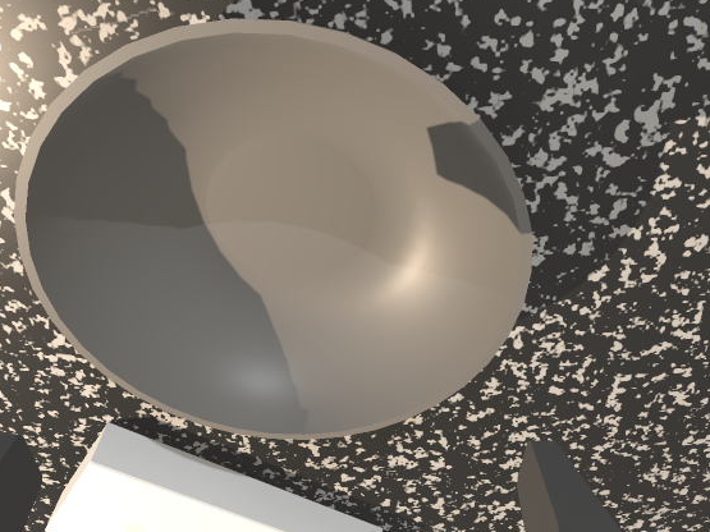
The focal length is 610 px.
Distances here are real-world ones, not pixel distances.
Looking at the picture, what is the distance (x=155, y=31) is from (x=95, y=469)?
0.623ft

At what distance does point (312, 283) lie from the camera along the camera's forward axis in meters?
0.226

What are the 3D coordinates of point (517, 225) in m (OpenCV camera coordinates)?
(0.044, -0.011, 0.165)

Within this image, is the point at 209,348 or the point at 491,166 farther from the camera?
the point at 209,348

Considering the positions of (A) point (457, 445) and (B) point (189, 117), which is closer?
(B) point (189, 117)

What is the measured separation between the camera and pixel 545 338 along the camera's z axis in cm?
24.5

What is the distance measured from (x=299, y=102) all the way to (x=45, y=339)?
153mm

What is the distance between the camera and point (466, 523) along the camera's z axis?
0.326m

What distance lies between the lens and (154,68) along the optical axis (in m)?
0.158

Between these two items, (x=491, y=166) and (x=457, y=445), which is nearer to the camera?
(x=491, y=166)

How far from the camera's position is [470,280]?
0.200 m

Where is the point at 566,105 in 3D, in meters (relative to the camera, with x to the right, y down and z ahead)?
(0.065, -0.050, 0.187)

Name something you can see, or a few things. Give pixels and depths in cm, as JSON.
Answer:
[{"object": "bowl", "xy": [273, 229], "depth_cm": 21.2}, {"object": "box", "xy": [198, 512], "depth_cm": 28.5}]

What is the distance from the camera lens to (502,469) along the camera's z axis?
29.7 centimetres

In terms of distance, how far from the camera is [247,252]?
21.9 centimetres

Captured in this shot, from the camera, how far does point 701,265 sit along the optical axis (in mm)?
221

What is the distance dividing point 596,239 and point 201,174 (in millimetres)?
139

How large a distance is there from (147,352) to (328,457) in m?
0.118
